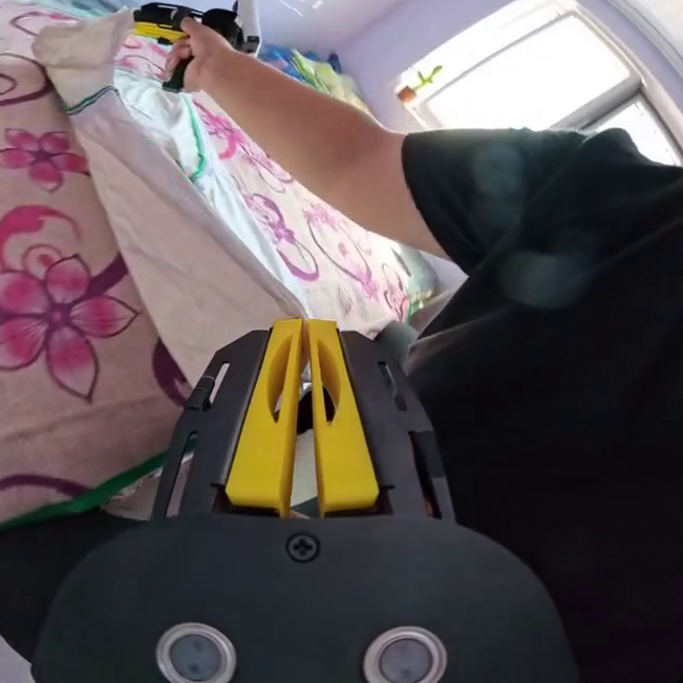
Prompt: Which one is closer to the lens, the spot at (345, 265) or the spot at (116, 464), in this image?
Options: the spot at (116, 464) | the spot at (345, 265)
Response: the spot at (116, 464)

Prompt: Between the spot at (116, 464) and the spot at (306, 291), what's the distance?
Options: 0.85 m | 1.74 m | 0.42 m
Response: 0.42 m

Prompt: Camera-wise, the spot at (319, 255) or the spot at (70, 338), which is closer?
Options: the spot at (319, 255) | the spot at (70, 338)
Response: the spot at (70, 338)

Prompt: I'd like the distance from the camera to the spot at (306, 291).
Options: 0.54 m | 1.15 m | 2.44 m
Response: 0.54 m

